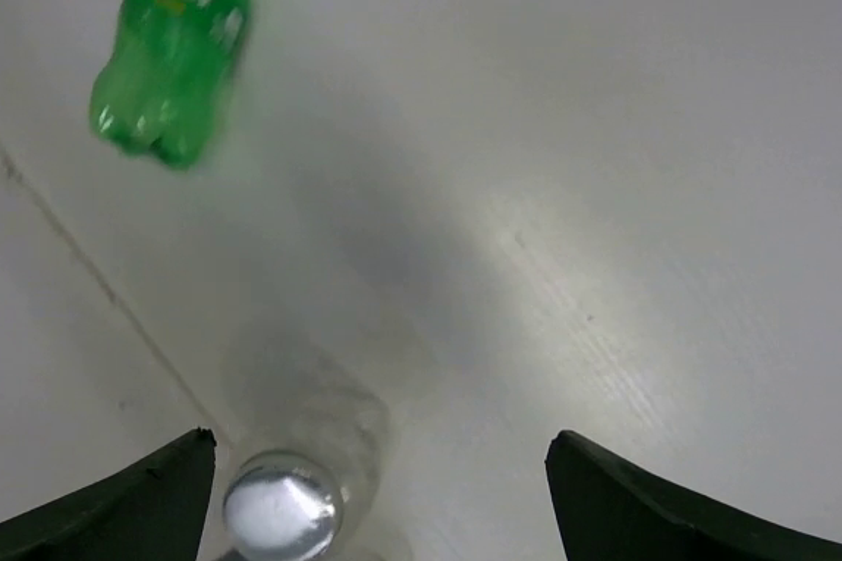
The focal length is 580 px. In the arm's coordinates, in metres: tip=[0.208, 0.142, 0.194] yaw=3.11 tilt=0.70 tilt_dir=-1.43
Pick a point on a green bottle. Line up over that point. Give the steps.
Green bottle: at (160, 87)
Spot straight below the gripper: (430, 339)
Gap right in the image ≈ -0.137 m
Gap up in the image ≈ 0.137 m
Image right, in the arm's axes = (cos(yaw), sin(yaw)) = (cos(3.11), sin(3.11)) = (-1.000, 0.032)
Image up, in the arm's axes = (-sin(yaw), cos(yaw)) = (-0.032, -1.000)
Move = gap right × image right + gap up × image up = -0.137 × (-1.000, 0.032) + 0.137 × (-0.032, -1.000) = (0.133, -0.141) m
Target = tip + move = (0.208, 0.142) + (0.133, -0.141) = (0.341, 0.001) m
Distance to move = √(0.133² + (-0.141)²) = 0.194 m
Lined up before moving (within 0.02 m)? 0.194 ≥ 0.02, so no
